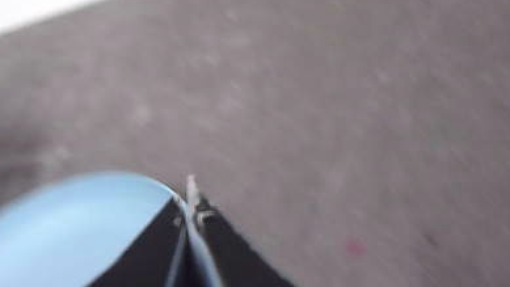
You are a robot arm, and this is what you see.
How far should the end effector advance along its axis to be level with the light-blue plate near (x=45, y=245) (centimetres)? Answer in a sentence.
The forward distance from the fingertips along the gripper's axis to the light-blue plate near (x=45, y=245) is 21.7 centimetres.
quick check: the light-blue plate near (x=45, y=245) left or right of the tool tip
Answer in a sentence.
Relative to the end effector, the light-blue plate near (x=45, y=245) falls on the left.
